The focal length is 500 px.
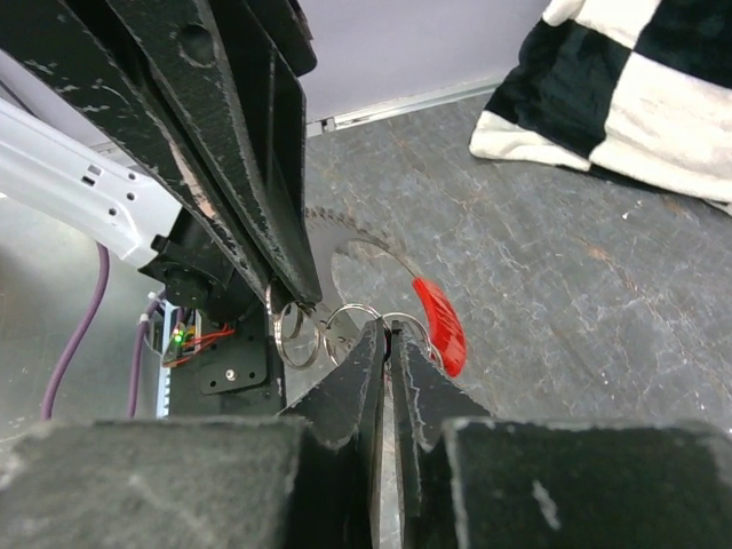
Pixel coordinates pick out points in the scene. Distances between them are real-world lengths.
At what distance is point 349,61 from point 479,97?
0.180 meters

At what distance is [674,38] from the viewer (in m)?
0.406

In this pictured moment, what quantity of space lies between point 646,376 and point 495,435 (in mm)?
458

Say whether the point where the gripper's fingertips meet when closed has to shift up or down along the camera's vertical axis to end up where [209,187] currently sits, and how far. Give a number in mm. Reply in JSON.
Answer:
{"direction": "up", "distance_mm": 41}

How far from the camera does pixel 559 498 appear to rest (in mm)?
30

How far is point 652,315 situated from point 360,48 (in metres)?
0.475

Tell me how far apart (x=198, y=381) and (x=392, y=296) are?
21.0 cm

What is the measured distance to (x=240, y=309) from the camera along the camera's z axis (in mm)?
502

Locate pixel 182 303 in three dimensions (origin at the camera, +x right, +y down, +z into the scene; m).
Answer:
(-0.164, 0.026, 0.453)

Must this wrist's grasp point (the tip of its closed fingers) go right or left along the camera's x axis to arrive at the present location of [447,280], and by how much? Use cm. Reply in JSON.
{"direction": "right", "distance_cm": 7.7}

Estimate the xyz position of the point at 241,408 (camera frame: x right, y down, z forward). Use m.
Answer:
(-0.117, 0.128, 0.478)

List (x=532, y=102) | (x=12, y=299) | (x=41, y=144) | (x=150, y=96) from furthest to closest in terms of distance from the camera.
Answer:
(x=12, y=299) → (x=532, y=102) → (x=41, y=144) → (x=150, y=96)

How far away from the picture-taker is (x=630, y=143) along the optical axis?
484 mm

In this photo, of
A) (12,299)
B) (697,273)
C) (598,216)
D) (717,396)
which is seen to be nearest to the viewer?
(717,396)

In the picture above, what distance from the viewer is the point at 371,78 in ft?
2.241

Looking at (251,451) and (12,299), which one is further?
(12,299)

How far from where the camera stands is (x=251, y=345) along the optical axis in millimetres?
501

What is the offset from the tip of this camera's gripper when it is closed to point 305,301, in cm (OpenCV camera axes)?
(-2.6, -0.9, 0.8)

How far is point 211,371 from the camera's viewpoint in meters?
0.496

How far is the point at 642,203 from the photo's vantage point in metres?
0.503

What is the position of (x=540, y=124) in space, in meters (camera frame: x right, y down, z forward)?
(0.200, -0.172, 0.554)

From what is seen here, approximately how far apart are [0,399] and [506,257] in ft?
1.801

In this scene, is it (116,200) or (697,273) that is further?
(697,273)

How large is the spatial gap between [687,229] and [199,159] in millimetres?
504

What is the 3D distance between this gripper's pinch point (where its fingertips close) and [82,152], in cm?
33.5

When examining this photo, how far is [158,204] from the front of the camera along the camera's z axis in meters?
0.404
